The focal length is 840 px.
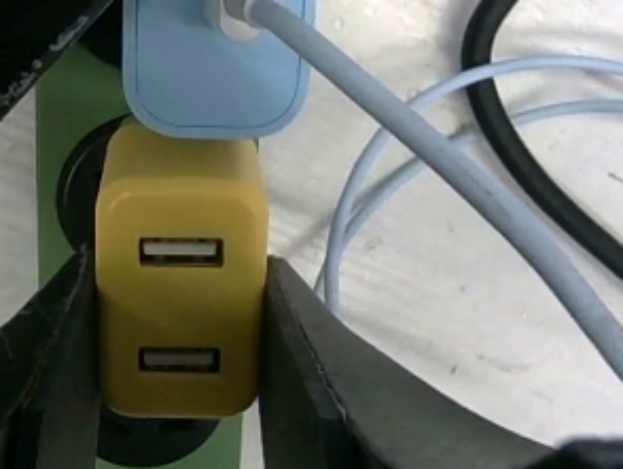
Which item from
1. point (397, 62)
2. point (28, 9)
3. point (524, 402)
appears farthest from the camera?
point (524, 402)

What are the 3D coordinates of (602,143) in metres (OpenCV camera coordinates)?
(0.073, -0.023, 0.222)

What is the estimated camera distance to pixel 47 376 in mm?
89

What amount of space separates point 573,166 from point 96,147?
0.124 m

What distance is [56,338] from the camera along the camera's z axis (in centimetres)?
9.9

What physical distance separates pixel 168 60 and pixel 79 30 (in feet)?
0.074

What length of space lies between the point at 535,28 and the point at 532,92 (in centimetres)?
1.6

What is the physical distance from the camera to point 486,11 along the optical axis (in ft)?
0.634

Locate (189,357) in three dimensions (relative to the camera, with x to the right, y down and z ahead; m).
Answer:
(-0.019, 0.019, 0.130)

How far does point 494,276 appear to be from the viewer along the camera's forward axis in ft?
0.751

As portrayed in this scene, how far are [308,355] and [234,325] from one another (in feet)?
0.047

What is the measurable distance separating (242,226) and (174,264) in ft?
0.039

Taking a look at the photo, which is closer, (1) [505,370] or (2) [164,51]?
(2) [164,51]

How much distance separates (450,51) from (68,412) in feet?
0.490

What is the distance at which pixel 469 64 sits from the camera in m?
0.199

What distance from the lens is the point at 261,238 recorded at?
127mm

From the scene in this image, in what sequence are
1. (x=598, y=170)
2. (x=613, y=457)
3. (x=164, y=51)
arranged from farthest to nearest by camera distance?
1. (x=598, y=170)
2. (x=164, y=51)
3. (x=613, y=457)

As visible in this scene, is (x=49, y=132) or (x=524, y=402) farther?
(x=524, y=402)

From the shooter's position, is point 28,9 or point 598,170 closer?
point 28,9

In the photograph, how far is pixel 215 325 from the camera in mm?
108

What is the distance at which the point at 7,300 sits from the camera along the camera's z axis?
0.655ft

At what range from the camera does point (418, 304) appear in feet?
0.743

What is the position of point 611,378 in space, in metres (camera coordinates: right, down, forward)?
(0.083, 0.040, 0.250)
